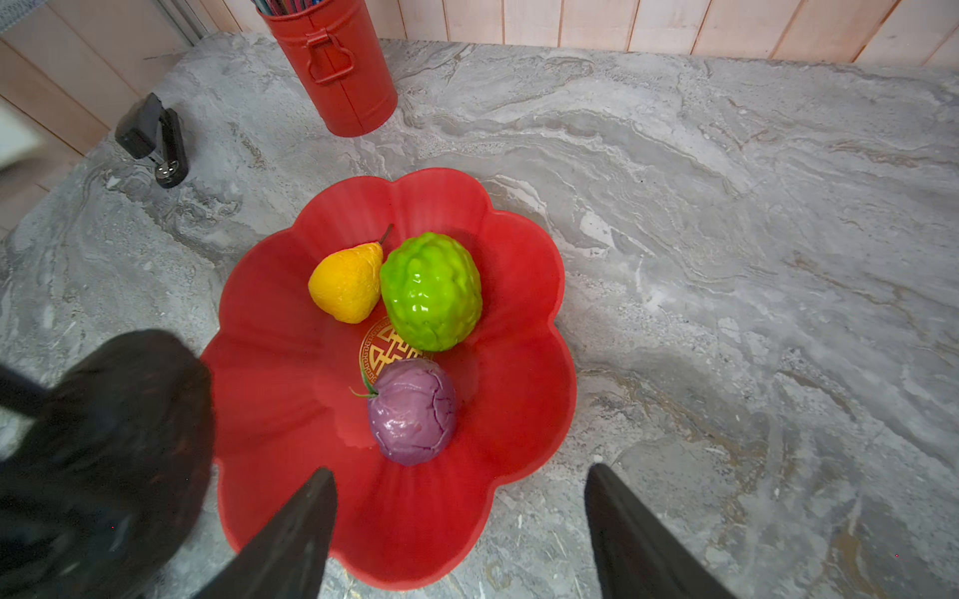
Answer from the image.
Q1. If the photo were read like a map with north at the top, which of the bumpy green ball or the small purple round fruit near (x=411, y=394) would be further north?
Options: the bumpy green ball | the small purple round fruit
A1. the bumpy green ball

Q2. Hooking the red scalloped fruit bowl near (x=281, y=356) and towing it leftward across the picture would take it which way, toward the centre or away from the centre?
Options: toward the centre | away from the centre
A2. away from the centre

